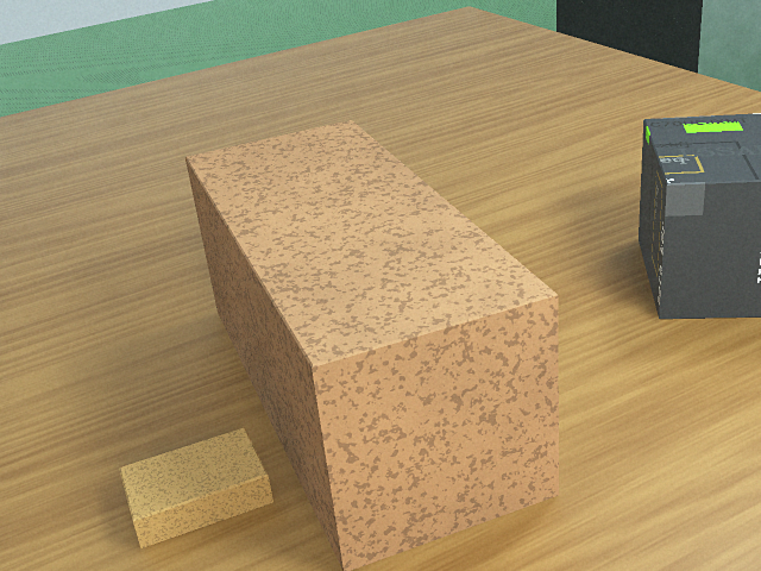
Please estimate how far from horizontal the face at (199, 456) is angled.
0°
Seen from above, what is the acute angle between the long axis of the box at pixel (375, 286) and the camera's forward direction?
18°
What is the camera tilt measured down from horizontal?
29°
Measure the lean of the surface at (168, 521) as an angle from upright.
0°
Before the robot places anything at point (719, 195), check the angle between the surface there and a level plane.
90°
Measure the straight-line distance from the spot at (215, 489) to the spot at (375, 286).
12 centimetres
